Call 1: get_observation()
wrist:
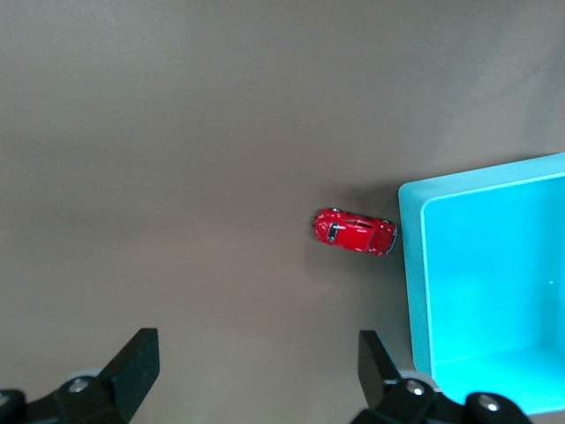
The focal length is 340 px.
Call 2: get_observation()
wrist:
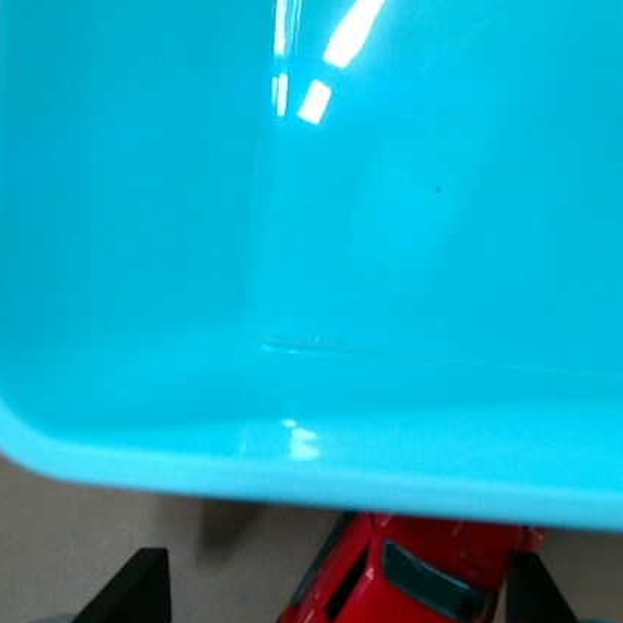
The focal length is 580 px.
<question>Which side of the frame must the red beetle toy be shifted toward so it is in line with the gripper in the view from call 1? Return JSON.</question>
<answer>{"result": "left"}</answer>
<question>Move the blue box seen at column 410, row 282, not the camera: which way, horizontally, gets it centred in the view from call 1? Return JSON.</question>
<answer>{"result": "left"}</answer>
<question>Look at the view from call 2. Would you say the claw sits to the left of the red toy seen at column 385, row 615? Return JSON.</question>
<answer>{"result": true}</answer>
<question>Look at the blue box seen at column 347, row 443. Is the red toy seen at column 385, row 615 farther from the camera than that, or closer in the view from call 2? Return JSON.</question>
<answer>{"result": "farther"}</answer>
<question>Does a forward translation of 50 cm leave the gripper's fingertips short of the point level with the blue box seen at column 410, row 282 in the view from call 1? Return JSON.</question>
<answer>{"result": false}</answer>
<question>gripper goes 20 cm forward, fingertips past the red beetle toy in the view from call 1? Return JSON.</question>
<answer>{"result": false}</answer>
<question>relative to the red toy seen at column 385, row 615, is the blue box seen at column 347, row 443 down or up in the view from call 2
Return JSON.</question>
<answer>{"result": "up"}</answer>
